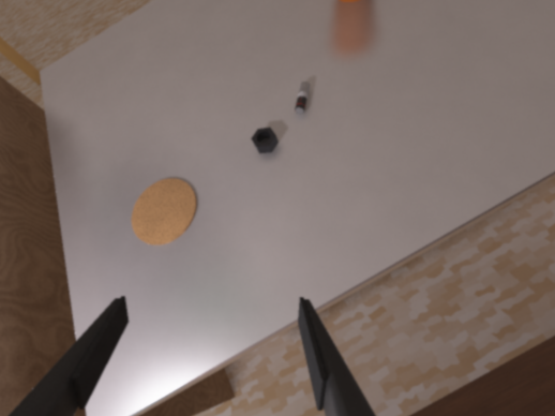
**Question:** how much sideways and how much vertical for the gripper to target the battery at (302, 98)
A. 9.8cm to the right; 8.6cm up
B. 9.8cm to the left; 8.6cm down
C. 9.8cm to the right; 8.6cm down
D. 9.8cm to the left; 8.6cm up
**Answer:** A. 9.8cm to the right; 8.6cm up

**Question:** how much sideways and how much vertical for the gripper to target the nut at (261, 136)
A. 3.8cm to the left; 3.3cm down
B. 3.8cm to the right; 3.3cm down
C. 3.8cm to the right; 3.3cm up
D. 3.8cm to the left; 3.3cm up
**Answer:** C. 3.8cm to the right; 3.3cm up

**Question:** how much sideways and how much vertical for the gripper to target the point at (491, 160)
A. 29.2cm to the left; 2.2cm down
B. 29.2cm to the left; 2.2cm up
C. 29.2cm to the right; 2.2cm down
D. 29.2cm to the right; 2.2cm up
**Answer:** D. 29.2cm to the right; 2.2cm up

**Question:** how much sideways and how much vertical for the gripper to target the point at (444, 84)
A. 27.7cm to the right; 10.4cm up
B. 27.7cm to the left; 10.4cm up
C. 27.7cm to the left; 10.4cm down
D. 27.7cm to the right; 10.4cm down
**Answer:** A. 27.7cm to the right; 10.4cm up

